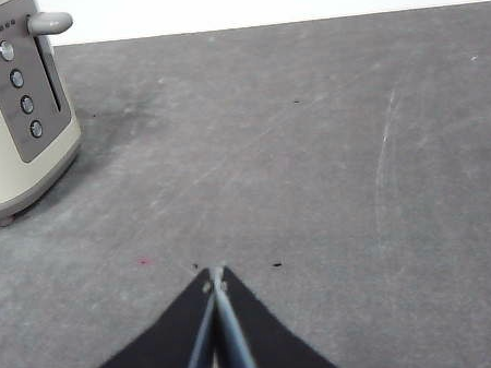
Centering the tool tip on the button at 4,47 calls for a sideways translation of 5.9 inches left.
The axial distance from the jaws to the button at 4,47 is 10.1 inches.
